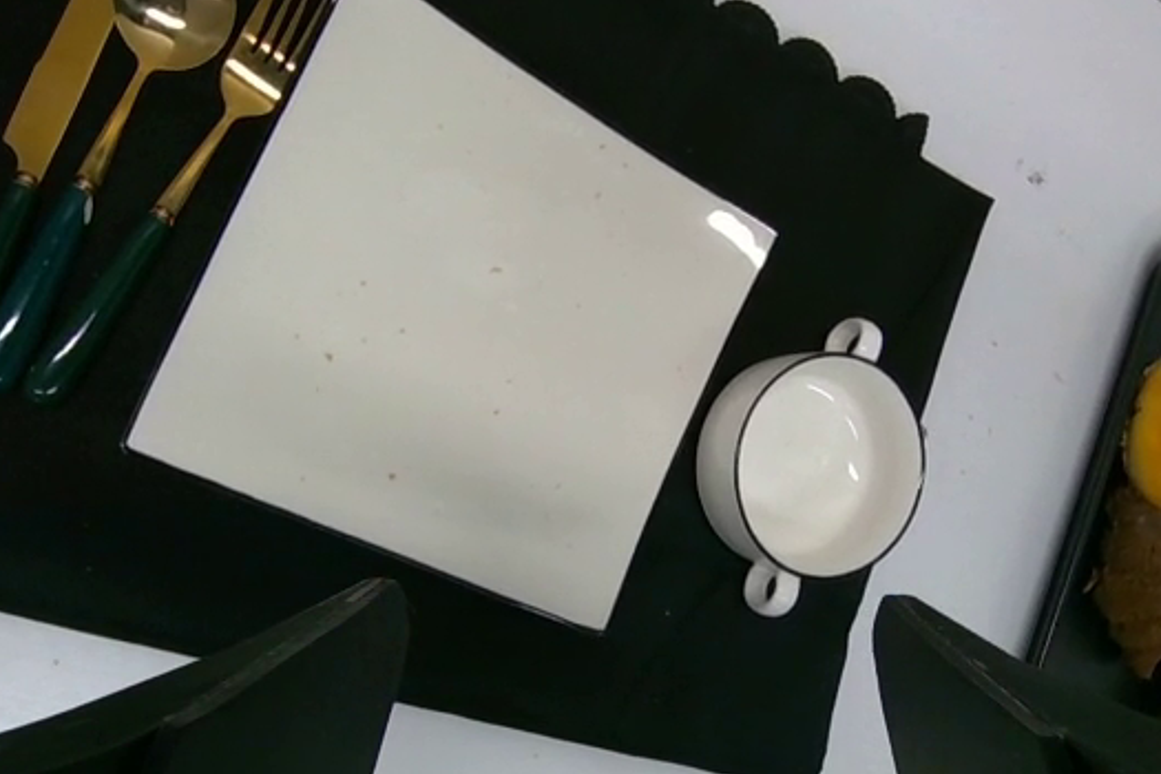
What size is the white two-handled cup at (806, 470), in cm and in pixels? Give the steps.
True size: about 11.3 cm
Edge pixels: (707, 516), (918, 419)
Apparent size = sqrt((918 - 707)^2 + (516 - 419)^2) = 232 px
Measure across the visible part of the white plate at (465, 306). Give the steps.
True size: about 20.7 cm
Edge pixels: (241, 203), (694, 402)
Apparent size = sqrt((694 - 241)^2 + (402 - 203)^2) = 495 px
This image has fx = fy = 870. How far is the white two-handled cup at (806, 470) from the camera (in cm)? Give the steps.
Distance = focal length * true size / apparent size = 870 * 11.3 / 232 = 42.4 cm
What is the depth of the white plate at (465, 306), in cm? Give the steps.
Distance = focal length * true size / apparent size = 870 * 20.7 / 495 = 36.4 cm
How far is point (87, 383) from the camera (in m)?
0.33
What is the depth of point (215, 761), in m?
0.09
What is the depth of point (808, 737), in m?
0.47
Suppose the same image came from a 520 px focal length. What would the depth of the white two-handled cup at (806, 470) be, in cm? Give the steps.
Distance = focal length * true size / apparent size = 520 * 11.3 / 232 = 25.3 cm
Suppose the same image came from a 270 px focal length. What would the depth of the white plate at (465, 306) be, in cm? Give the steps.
Distance = focal length * true size / apparent size = 270 * 20.7 / 495 = 11.3 cm
